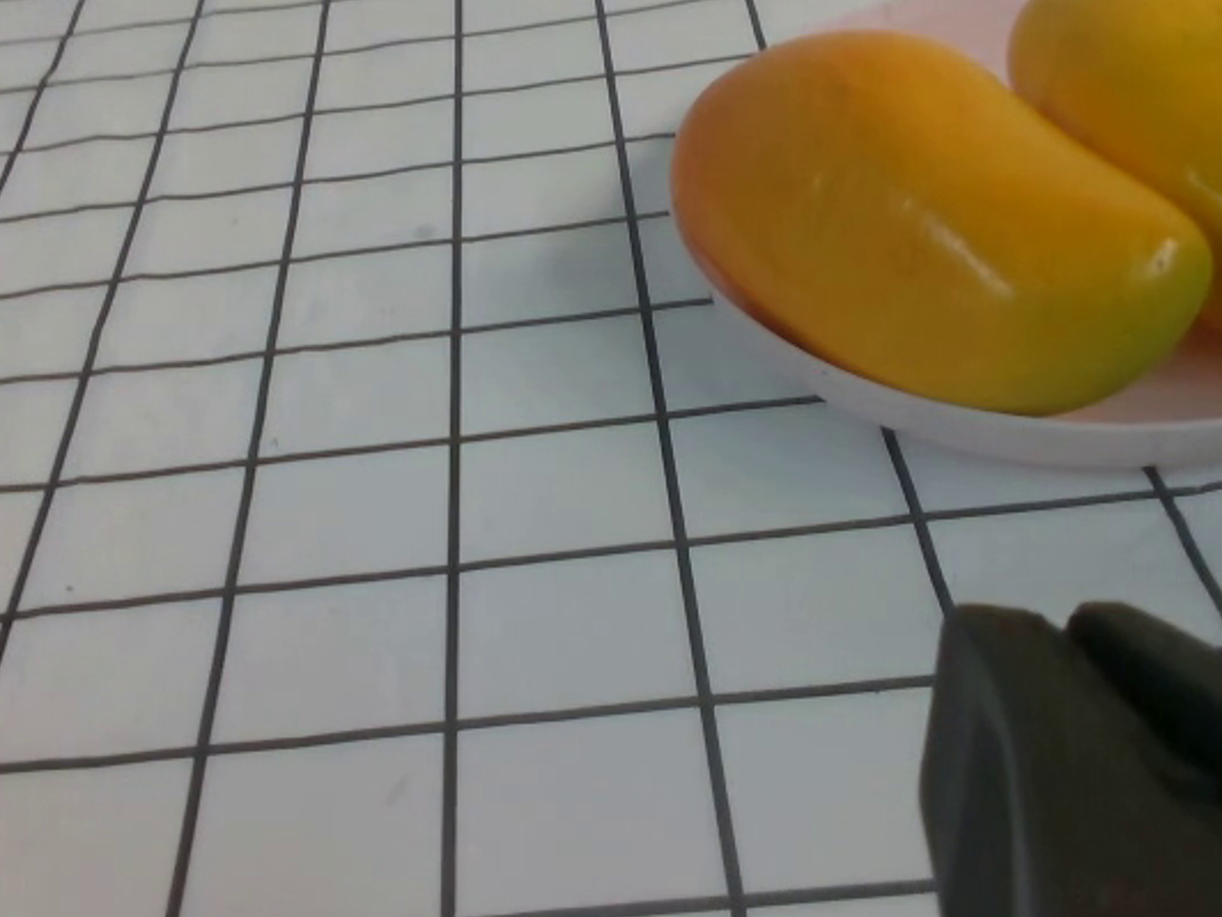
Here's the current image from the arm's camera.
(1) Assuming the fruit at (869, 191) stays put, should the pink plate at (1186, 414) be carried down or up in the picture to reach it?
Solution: up
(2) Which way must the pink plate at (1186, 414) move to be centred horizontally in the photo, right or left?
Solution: left
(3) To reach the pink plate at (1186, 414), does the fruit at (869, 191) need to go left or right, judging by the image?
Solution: right
